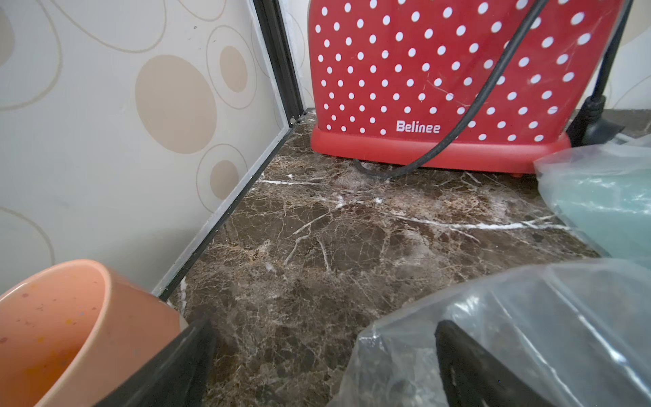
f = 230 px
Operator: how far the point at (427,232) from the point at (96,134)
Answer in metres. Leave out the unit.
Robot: 0.324
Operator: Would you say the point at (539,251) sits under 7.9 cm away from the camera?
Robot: No.
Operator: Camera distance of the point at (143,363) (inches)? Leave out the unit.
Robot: 5.0
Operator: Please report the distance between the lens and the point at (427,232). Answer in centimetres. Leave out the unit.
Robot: 21.7
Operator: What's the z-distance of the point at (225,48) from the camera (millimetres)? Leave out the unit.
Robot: 331
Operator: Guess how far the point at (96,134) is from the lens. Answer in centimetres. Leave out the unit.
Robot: 21.3
